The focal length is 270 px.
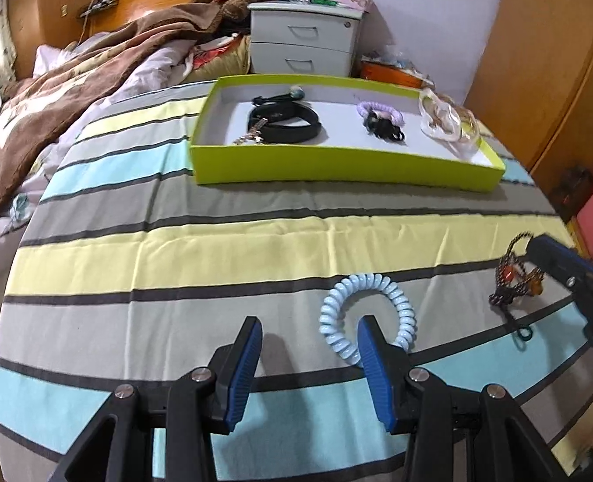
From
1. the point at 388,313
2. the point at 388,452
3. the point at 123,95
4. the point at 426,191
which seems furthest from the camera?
the point at 123,95

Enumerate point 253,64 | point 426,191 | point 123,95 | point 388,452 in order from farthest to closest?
1. point 253,64
2. point 123,95
3. point 426,191
4. point 388,452

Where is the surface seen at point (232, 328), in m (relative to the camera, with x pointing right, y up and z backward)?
(-0.033, -0.044, -0.130)

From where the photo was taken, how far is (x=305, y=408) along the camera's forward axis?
0.355ft

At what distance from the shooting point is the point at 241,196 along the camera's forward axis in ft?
0.603

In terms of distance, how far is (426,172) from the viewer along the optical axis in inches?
7.66

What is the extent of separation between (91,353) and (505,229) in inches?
12.74

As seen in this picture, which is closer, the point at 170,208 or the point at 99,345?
the point at 99,345

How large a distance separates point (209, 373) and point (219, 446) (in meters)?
0.054

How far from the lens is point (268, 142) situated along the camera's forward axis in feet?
0.710

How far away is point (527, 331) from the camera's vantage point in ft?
0.436

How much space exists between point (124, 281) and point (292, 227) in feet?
0.366

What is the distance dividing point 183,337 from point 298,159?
132 mm

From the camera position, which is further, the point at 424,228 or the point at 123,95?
the point at 123,95

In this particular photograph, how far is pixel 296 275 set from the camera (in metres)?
0.151

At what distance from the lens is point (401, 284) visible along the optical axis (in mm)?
151

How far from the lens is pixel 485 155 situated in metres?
0.220

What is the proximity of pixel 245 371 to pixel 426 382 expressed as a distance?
6.2cm

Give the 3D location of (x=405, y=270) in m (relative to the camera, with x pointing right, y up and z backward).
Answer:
(0.068, -0.018, -0.158)

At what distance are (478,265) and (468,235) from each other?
1.07 inches

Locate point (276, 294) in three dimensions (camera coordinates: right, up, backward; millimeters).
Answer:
(-11, -29, -143)

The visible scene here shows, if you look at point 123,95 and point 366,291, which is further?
point 123,95

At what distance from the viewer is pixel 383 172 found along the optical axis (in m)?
0.193
